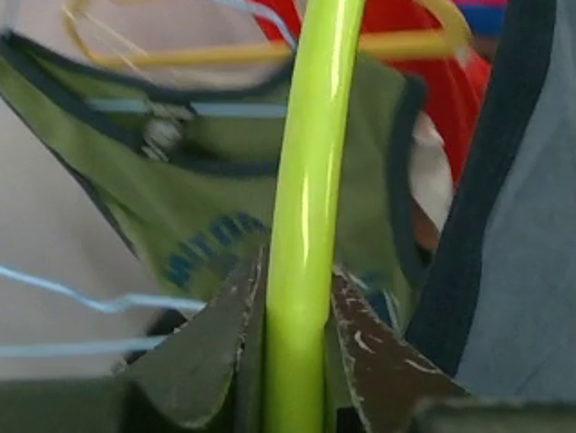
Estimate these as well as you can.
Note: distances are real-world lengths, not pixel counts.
A straight line from point <38, 115> to point <176, 104> would be 115 mm long.
The camera sees point <312, 336> at a depth of 105 mm.
Measured point to point, point <312, 336> and point <2, 365> are 736 mm apart.
Point <513, 203> lies at roughly 163 mm from the camera.
Comparing how far point <493, 236> and point <386, 154> are from the camera, the nearer is point <493, 236>.
